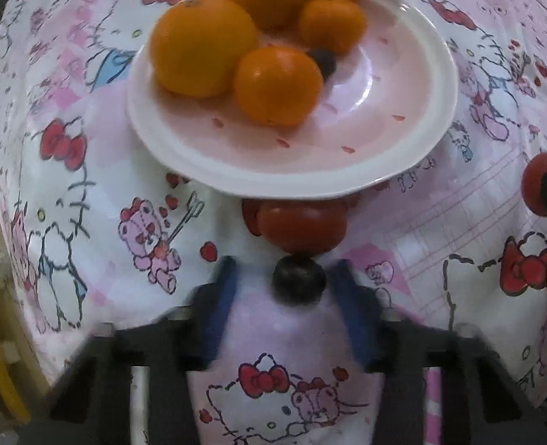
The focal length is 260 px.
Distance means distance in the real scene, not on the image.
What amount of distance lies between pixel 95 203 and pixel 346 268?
0.136 metres

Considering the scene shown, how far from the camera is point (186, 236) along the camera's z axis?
4.97 inches

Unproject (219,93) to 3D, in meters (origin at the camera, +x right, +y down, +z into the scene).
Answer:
(-0.030, -0.069, 0.127)

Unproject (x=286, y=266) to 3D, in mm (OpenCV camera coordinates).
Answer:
(6, 20, 117)

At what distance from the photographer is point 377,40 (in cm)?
13.7

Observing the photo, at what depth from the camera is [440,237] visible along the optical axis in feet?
0.387

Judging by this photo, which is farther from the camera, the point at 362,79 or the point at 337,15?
the point at 362,79

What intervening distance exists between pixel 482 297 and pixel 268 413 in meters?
0.128

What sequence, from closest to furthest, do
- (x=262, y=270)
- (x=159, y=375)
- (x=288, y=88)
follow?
(x=159, y=375), (x=288, y=88), (x=262, y=270)

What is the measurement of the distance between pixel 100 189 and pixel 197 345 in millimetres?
108

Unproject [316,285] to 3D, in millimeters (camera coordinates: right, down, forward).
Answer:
(19, 28, 114)

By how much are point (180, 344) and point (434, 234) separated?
127 millimetres

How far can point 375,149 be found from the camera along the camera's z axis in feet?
0.373

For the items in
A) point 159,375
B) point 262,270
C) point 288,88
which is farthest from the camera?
point 262,270

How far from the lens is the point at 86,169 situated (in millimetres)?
125

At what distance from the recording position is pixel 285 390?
0.357 ft

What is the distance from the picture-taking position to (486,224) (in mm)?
112

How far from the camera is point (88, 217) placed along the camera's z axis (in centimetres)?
12.1

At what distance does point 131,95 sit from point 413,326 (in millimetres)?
168

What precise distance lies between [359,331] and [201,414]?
0.094 m

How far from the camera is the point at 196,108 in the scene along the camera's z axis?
134mm

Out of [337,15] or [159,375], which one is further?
[337,15]
